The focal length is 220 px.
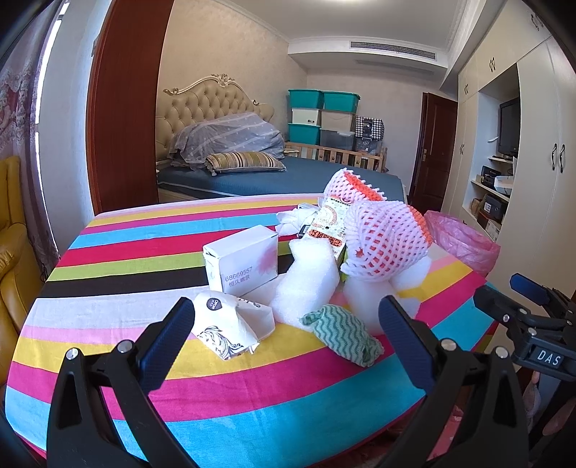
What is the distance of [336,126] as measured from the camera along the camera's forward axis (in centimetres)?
322.0

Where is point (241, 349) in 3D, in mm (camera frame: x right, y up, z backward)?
(-38, -92, -163)

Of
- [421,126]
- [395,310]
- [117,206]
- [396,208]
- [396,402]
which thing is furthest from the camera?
[421,126]

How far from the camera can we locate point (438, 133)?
9.614 ft

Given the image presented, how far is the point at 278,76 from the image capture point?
303.8cm

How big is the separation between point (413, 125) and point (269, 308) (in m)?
4.41

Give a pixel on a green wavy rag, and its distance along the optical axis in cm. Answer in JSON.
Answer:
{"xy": [342, 332], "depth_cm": 18.7}

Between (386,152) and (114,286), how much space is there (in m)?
4.41

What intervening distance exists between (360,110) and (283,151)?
7.616 feet

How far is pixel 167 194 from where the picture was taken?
169.0cm

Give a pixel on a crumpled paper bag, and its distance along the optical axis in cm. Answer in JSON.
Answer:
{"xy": [230, 329], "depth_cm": 16.8}

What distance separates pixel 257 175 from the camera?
4.826 feet

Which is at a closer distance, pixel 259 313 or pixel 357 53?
pixel 259 313

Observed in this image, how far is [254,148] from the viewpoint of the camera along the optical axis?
6.698 feet

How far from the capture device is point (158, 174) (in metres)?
1.69

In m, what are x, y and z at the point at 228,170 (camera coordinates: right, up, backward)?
(-0.405, 0.461, -1.459)

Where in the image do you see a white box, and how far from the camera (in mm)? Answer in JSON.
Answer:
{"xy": [244, 262], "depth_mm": 249}

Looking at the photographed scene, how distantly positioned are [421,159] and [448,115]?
3.401 ft

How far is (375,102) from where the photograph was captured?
3429mm

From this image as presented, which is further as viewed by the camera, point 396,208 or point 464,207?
point 464,207
